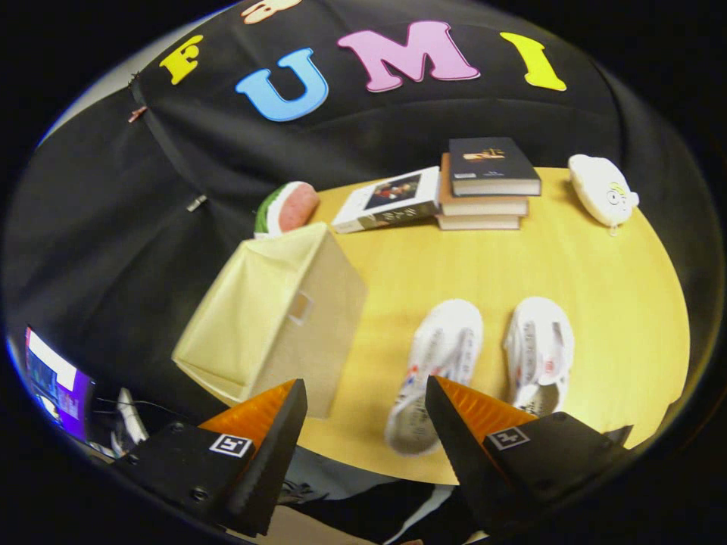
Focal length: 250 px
### How far are the single book located at 388,199 and the yellow wooden counter located at 578,303 from each other, in centimeters? Return JSON.
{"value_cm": 44.1}

### Let me know the depth of the single book located at 388,199. In centimeters, please. Return JSON.
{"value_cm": 53.0}

### the depth at point 516,279, in centimeters? Return JSON.
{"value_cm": 33.8}

### Based on this photo, what's the distance between point 164,345 and the watermelon-slice plush located at 287,208, in centimeters? Return JSON.
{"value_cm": 79.2}

